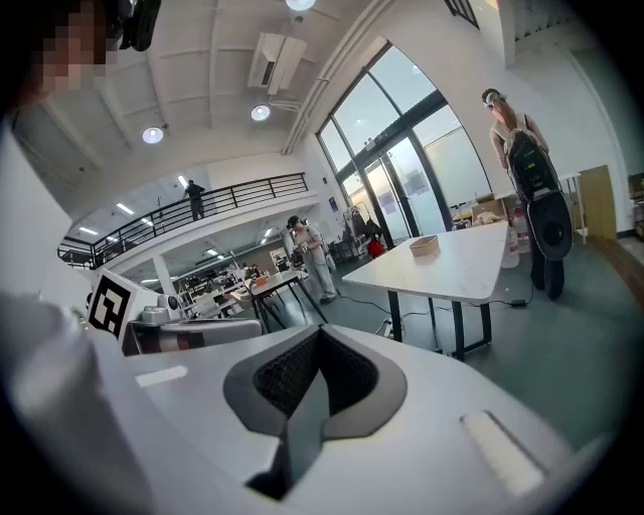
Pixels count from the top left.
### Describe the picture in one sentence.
A fisheye view from above a gripper shows a bright, high-ceilinged workspace with tables, several people, tall glass doors and a railed upper level.

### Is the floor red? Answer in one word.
No

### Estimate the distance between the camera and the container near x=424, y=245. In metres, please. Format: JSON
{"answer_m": 0.64}

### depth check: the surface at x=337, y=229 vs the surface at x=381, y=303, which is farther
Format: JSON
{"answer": "surface at x=337, y=229"}

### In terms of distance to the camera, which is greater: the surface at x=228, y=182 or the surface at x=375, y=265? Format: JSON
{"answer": "surface at x=228, y=182"}

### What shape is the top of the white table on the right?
Rectangular

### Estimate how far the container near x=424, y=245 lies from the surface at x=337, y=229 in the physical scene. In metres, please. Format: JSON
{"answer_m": 4.28}

